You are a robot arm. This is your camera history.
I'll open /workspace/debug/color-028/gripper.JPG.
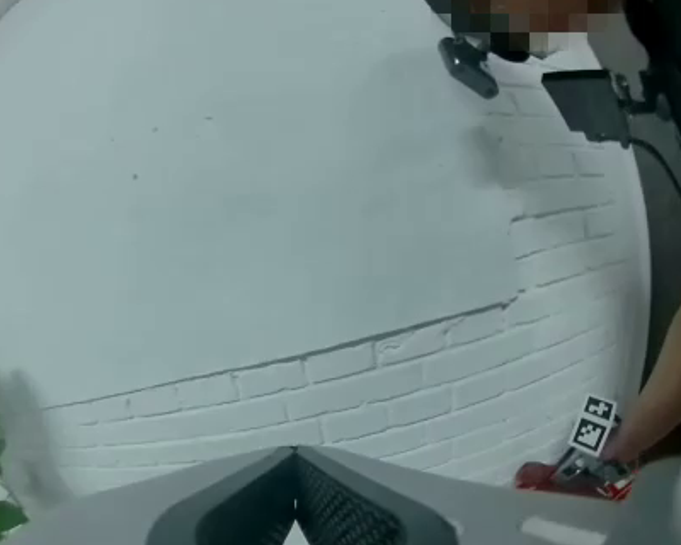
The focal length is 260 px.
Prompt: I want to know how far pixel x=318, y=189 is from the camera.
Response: About 397 mm.

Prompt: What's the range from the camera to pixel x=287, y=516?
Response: About 74 mm.

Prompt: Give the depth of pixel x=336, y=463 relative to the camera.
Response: About 77 mm.

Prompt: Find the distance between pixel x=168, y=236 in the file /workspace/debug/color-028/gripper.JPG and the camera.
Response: About 377 mm.

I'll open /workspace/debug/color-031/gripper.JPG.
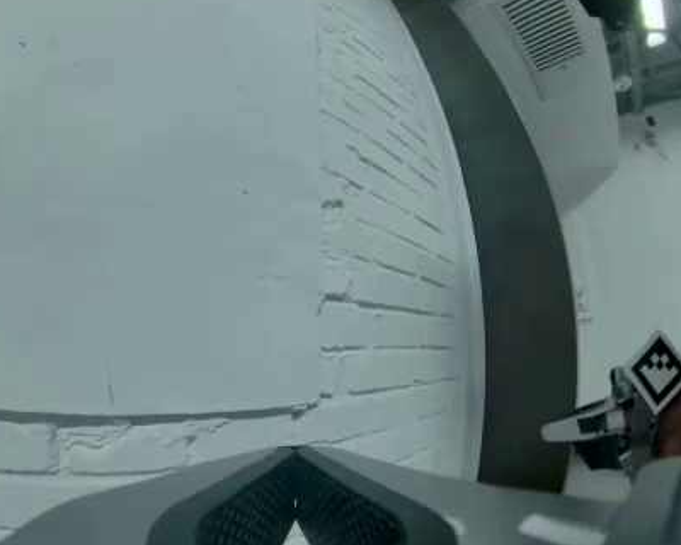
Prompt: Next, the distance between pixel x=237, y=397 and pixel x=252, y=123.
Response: About 328 mm.

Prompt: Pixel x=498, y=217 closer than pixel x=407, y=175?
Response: No.

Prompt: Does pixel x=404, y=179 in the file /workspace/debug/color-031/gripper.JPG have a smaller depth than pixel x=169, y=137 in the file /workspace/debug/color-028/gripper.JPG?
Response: No.

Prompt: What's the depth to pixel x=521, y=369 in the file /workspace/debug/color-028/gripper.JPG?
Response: About 427 mm.

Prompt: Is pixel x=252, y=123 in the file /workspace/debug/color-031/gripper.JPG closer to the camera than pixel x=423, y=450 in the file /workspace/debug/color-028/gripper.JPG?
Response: Yes.

